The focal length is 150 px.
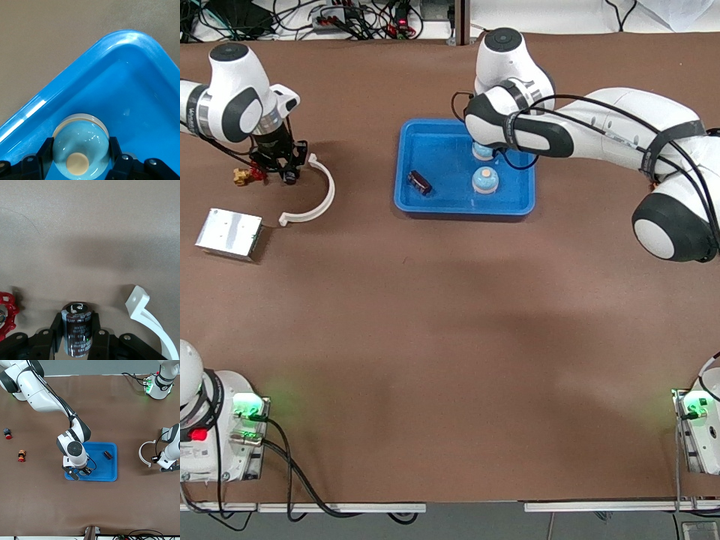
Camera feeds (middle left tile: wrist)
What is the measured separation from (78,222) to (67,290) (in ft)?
0.231

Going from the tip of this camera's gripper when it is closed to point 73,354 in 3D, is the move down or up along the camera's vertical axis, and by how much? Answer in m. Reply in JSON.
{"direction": "down", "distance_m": 0.019}

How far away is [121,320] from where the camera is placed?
16.3cm

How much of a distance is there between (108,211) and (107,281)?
0.069 metres

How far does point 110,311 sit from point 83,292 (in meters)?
0.037

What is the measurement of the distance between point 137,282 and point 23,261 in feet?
0.395

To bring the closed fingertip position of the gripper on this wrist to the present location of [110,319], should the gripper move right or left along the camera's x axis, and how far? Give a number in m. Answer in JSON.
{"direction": "right", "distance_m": 0.038}

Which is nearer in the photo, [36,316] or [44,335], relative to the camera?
[44,335]

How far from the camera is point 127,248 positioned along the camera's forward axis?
144 mm

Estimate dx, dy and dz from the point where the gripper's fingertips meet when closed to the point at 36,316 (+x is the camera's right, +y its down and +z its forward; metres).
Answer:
(-0.046, -0.010, 0.000)

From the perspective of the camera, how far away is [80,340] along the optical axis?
0.451ft

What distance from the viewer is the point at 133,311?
13.1 cm

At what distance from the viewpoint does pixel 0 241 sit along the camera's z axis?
0.144 metres

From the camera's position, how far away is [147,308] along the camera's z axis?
15.8 cm

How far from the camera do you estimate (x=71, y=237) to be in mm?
142

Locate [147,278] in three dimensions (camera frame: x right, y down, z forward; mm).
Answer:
(59, 8, 151)

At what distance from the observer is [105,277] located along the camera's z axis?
0.151m

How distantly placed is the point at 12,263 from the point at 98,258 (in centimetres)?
9.0

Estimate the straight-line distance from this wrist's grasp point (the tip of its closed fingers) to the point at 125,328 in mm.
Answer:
55

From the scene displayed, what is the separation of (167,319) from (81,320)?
0.099 meters

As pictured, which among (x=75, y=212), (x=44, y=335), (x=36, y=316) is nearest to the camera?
(x=44, y=335)

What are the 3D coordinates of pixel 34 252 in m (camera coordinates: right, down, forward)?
(-0.056, -0.018, 0.146)

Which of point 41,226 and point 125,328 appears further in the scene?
point 125,328

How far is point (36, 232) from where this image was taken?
5.57 inches

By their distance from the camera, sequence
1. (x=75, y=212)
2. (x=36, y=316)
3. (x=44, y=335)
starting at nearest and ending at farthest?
(x=44, y=335) → (x=75, y=212) → (x=36, y=316)

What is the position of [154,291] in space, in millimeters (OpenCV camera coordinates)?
(68, 22, 154)
